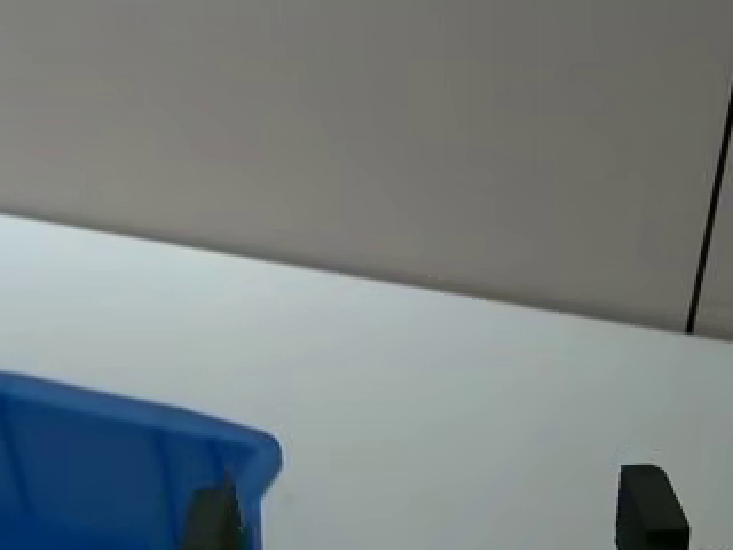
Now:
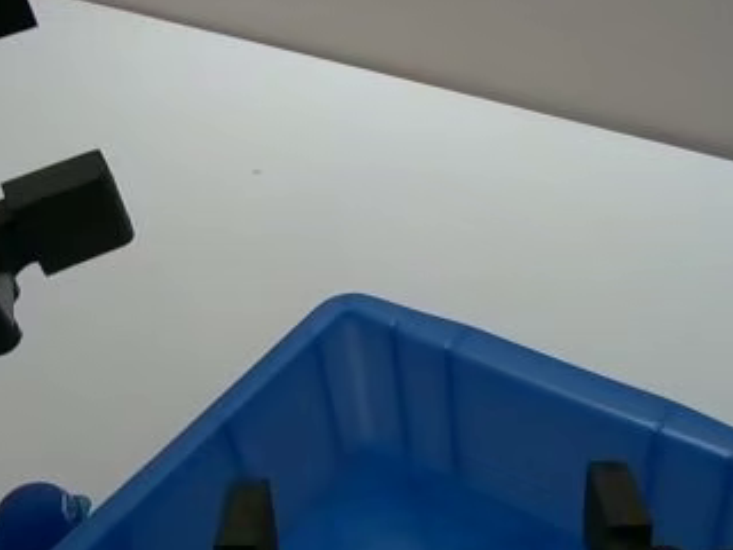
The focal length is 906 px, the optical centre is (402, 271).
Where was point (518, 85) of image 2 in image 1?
[129, 220]
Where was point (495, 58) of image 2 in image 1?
[107, 197]
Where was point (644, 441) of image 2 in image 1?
[151, 438]
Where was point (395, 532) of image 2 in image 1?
out of view
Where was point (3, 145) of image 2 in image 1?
out of view
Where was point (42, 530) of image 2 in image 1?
out of view
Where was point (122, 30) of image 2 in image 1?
out of view
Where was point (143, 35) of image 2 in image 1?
out of view
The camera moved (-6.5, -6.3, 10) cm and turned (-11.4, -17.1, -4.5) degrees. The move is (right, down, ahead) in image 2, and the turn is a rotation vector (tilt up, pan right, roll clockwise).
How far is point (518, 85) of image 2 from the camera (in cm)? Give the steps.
In image 1: (129, 220)
Lens distortion: small
Without the rotation = (129, 220) rotated by (11.4, 17.1, 4.5) degrees = (415, 29)
Shift in x = 415 - 518 = -103 px
Pixels from centre = 415 - 402 = 13 px
Depth = (focal length × move right - pixels from centre × move ahead) / shift = (906 × (-6.5) - 13 × 10) / (-103) = (-5889 - 130) / (-103) = -6019 / (-103) = 58.4 cm
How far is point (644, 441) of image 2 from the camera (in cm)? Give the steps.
In image 1: (151, 438)
Lens distortion: small
Without the rotation = (151, 438) rotated by (11.4, 17.1, 4.5) degrees = (425, 243)
Shift in x = 425 - 644 = -219 px
Pixels from centre = 425 - 402 = 23 px
Depth = (focal length × move right - pixels from centre × move ahead) / shift = (906 × (-6.5) - 23 × 10) / (-219) = (-5889 - 230) / (-219) = -6119 / (-219) = 27.9 cm
